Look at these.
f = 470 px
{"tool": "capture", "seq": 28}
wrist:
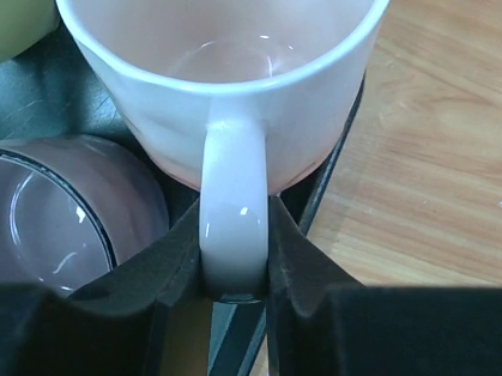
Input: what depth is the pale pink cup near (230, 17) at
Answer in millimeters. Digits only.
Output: 152
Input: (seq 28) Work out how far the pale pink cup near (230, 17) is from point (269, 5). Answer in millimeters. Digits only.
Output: 14
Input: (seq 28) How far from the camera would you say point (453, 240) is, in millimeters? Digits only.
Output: 228
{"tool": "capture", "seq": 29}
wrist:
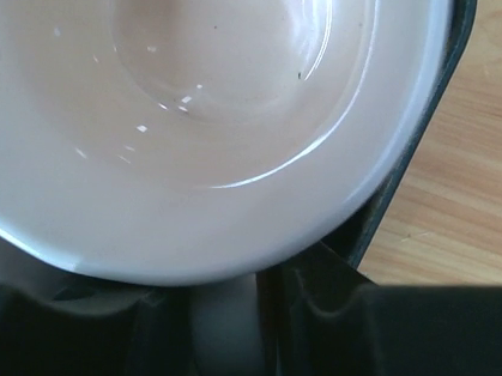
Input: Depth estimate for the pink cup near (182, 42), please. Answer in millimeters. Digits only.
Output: 141
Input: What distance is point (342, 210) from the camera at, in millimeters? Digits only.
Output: 85
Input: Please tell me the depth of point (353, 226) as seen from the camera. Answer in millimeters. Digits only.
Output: 150
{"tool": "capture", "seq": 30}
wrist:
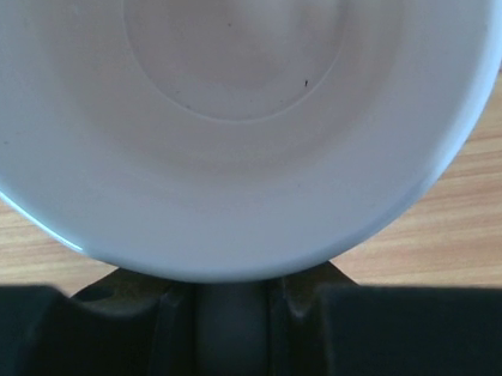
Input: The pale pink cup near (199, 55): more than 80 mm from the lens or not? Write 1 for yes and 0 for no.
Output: 1
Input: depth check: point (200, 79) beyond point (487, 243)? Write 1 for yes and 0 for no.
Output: 0
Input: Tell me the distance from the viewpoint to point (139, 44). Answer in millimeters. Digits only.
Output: 133
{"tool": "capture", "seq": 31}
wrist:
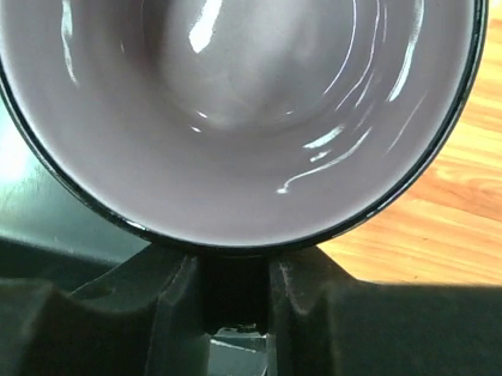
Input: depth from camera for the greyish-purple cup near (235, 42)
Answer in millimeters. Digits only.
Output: 118
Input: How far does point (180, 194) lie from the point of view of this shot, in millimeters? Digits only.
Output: 102
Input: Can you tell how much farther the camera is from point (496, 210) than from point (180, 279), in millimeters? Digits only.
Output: 196
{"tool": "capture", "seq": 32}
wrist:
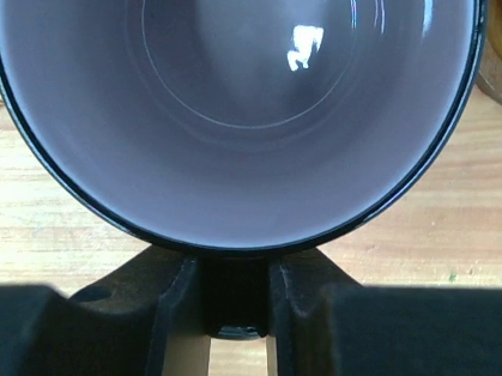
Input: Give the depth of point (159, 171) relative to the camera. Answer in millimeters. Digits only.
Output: 108
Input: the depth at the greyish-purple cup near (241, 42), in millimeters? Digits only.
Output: 137
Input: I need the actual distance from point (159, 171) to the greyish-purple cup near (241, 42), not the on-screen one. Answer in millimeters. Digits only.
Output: 52
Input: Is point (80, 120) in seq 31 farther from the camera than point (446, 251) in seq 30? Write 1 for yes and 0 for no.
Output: 0
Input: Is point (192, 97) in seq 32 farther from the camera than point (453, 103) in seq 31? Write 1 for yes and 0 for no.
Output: 1
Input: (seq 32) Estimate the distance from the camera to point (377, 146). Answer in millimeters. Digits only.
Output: 98
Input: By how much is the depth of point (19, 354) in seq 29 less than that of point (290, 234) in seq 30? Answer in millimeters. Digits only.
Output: 46
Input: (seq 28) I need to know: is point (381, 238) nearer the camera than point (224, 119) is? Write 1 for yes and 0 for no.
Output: 0
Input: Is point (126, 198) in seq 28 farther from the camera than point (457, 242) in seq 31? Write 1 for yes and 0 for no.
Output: 0
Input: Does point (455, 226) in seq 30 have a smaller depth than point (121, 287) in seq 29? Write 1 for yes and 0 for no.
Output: 0
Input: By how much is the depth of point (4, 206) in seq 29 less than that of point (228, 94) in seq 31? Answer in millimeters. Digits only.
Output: 42
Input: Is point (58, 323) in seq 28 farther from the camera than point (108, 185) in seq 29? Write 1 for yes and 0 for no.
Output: 0
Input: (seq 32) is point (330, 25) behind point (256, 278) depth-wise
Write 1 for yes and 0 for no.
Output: 1
